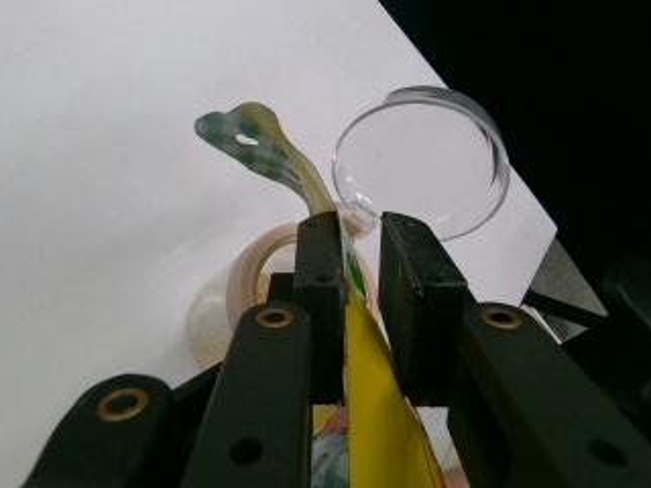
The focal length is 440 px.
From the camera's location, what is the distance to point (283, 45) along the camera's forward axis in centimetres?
38.7

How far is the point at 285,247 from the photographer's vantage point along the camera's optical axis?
0.743 feet

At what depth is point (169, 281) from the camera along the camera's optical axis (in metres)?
0.275

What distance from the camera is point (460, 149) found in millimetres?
194

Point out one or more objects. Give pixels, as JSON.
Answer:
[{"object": "clear round plastic dish", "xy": [424, 161]}]

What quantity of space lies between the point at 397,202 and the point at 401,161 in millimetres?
23

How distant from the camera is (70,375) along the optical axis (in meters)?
0.232

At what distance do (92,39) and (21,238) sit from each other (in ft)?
0.491

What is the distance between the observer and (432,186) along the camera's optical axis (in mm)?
215

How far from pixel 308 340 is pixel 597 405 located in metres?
0.040

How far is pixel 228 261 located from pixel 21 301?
0.120 m

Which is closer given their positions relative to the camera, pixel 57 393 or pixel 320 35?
pixel 57 393

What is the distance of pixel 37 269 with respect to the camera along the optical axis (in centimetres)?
23.9

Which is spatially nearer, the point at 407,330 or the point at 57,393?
the point at 407,330

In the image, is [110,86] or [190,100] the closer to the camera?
[110,86]

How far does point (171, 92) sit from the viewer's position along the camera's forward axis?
317mm

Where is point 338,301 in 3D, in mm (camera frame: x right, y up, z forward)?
(2, -11, 82)

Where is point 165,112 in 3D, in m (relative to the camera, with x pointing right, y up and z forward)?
(-0.113, 0.093, 0.309)
